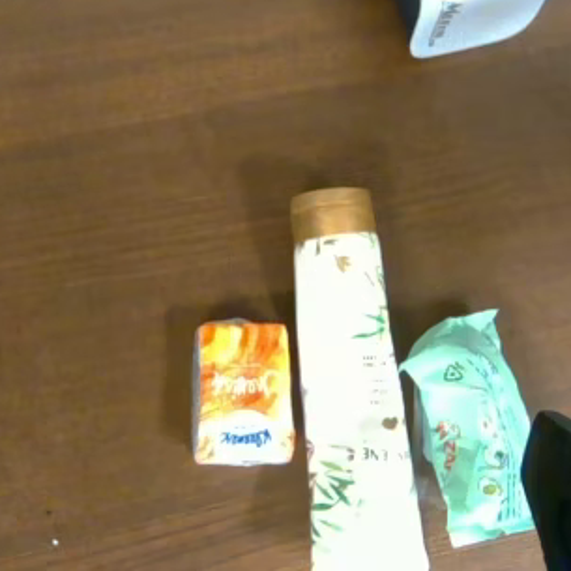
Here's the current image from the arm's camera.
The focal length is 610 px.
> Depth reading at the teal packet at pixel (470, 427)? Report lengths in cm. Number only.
31.3
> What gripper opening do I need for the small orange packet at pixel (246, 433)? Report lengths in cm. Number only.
5.1
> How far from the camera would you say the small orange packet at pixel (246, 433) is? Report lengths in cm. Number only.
33.3
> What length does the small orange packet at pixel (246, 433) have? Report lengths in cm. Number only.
7.8
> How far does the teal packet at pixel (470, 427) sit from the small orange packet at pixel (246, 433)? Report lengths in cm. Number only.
11.8
